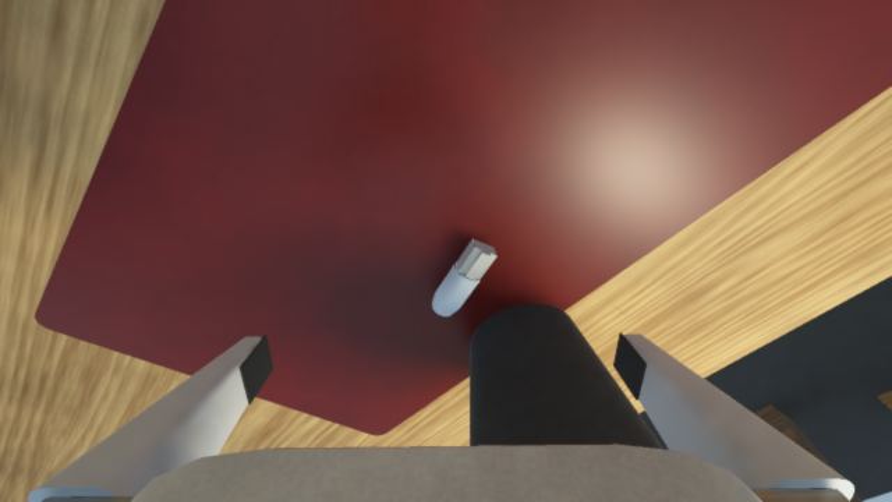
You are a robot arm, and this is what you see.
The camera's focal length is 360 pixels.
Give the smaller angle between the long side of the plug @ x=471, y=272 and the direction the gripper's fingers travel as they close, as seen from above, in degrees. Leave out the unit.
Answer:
62
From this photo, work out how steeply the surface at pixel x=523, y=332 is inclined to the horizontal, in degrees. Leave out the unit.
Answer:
82
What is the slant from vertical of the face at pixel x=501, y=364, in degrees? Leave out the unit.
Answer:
8
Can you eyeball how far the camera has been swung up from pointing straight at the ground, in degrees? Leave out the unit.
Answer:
37
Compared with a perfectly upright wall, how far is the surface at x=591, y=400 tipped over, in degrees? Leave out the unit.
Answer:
8
